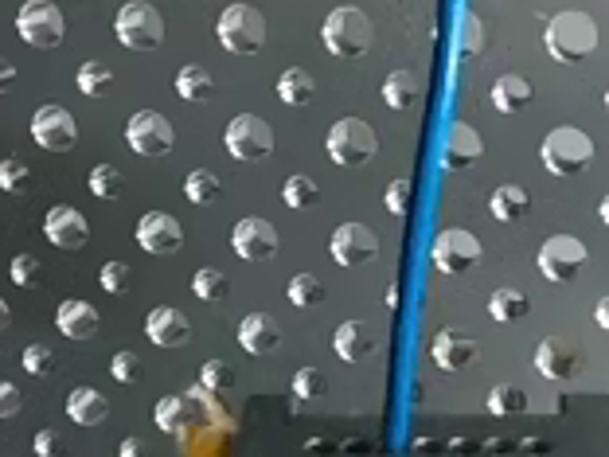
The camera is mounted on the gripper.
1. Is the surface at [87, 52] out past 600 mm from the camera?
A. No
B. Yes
A. No
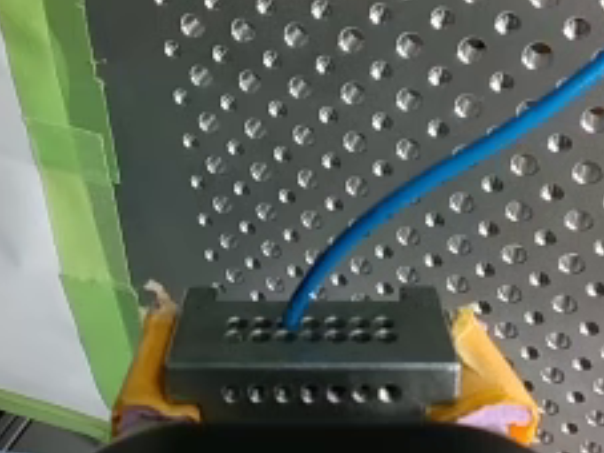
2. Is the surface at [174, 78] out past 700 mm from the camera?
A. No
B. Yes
A. No
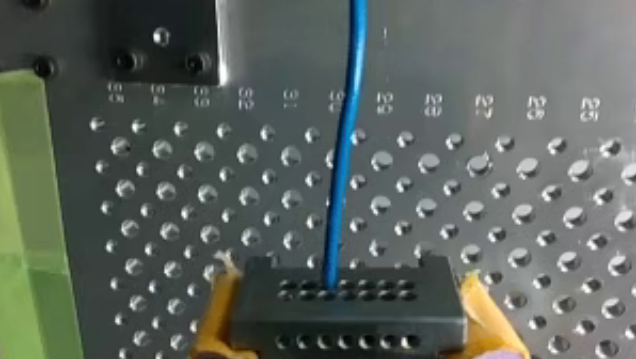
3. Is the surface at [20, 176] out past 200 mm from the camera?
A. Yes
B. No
A. Yes
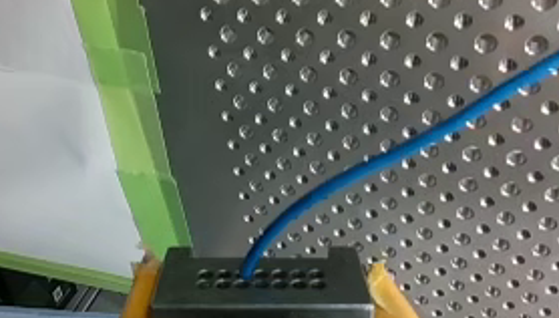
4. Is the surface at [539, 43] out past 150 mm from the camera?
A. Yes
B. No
A. Yes
